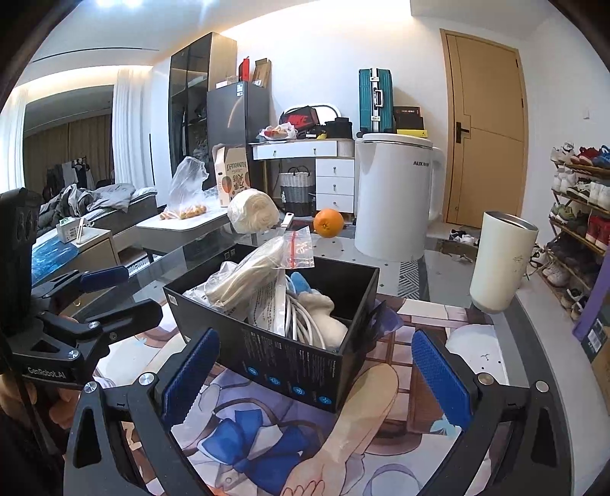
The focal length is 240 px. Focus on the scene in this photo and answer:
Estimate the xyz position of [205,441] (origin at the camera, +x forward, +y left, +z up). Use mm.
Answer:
(125, 84, -135)

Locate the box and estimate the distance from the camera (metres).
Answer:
(289, 362), 0.146 metres

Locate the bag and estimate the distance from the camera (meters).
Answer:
(259, 267), 0.165 meters

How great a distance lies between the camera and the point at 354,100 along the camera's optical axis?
1873mm

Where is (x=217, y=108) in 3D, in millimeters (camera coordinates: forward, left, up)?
(1860, 1018, 1608)

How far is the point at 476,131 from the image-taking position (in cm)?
160.0

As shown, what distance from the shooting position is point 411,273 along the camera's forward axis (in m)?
0.363

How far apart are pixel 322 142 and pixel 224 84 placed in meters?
1.305

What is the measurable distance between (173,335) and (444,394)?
26.8 cm

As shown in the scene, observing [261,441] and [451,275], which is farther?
[451,275]

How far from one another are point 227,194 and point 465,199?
7.133 feet

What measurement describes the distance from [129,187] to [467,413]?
7.795 ft

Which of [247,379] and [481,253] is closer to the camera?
[247,379]

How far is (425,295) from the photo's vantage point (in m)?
0.307

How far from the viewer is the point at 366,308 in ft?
0.600

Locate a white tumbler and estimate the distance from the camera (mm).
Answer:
(500, 260), 223 mm

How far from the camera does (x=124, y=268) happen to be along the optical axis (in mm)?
177

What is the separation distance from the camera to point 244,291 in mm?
171

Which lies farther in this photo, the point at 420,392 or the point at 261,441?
the point at 420,392

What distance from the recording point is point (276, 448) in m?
0.129
